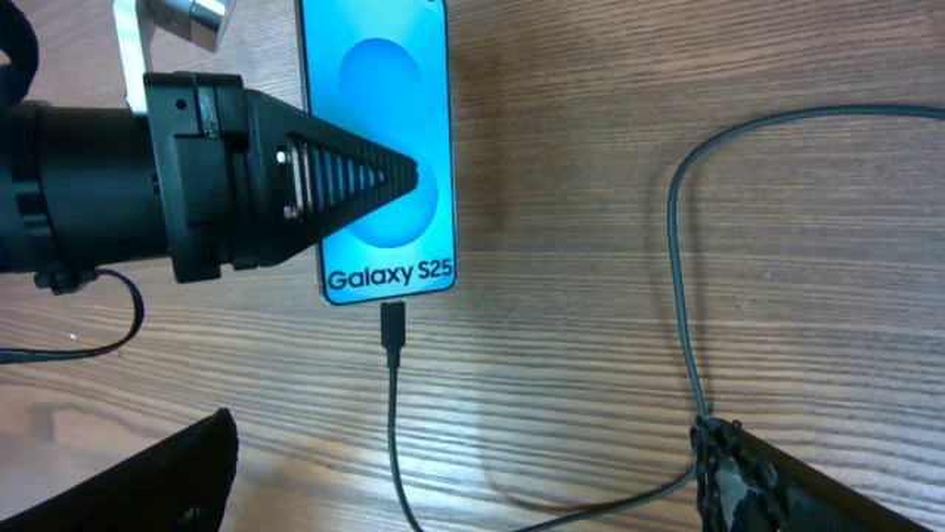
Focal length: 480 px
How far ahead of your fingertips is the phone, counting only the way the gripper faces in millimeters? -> 160
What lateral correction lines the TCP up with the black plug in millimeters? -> 40 to the left
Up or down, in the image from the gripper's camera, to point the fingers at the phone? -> up
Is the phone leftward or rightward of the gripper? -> left
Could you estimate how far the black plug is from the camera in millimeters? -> 247
